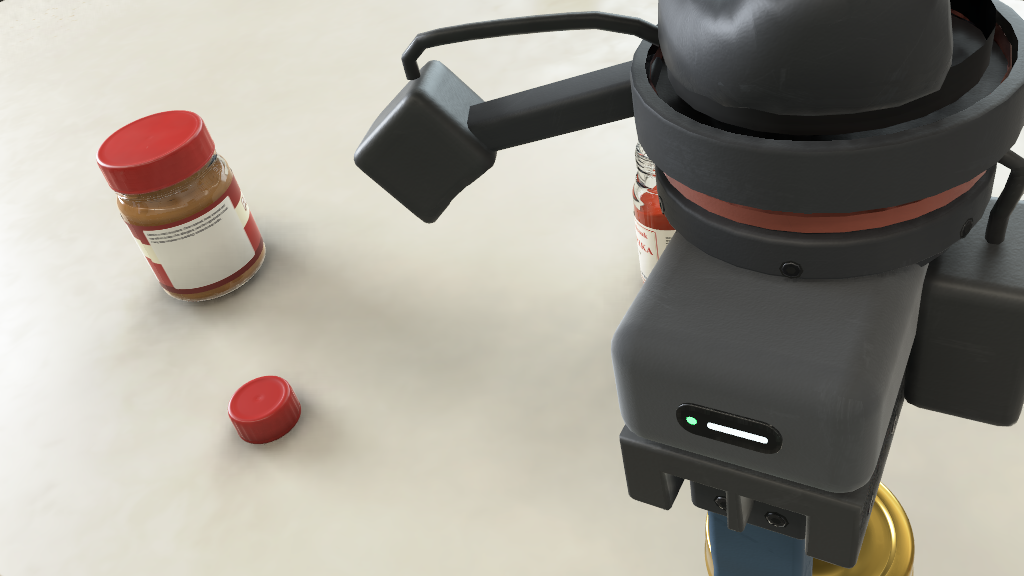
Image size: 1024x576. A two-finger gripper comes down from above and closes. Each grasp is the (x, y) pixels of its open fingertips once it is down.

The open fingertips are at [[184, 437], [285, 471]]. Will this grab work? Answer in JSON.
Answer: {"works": false, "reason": "misses"}

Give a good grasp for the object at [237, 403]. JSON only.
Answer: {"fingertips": [[220, 440], [313, 390]]}

